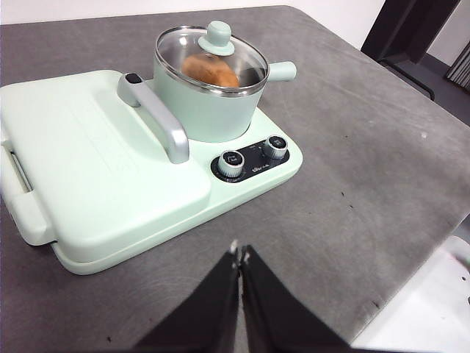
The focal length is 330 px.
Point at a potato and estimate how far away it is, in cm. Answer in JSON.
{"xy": [211, 70], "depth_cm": 44.9}
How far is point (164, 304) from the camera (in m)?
0.365
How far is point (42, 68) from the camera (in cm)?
57.1
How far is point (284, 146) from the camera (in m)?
0.480
